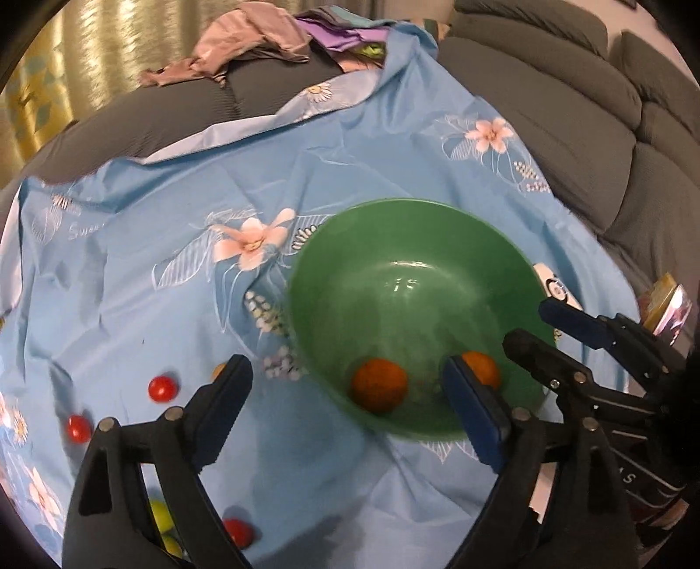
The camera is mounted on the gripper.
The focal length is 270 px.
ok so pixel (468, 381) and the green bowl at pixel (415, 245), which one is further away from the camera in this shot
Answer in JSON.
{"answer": "green bowl at pixel (415, 245)"}
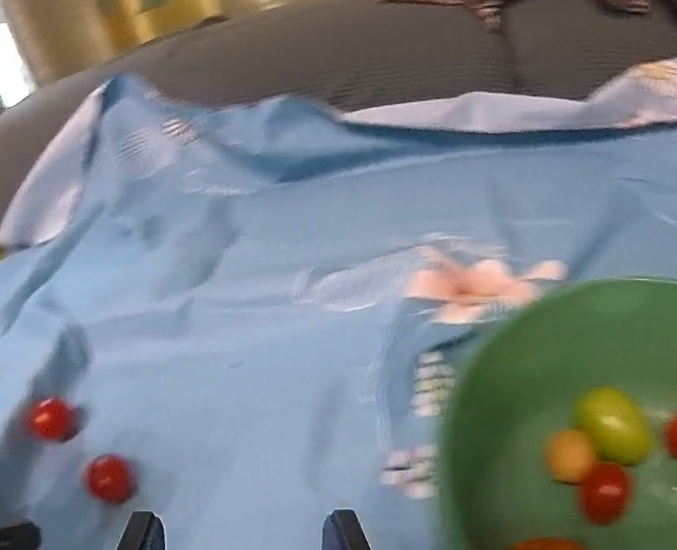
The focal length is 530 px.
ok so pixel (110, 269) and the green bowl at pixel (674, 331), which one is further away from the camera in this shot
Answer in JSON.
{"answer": "pixel (110, 269)"}
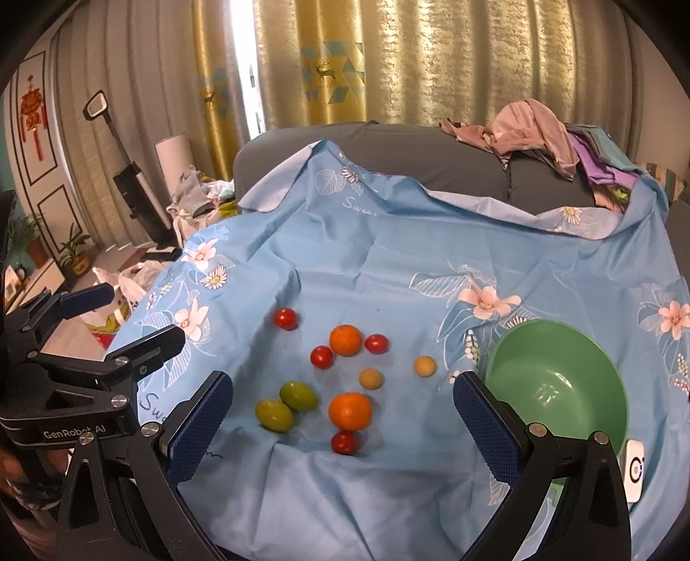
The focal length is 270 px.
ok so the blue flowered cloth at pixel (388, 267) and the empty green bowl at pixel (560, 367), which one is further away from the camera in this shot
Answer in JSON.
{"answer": "blue flowered cloth"}
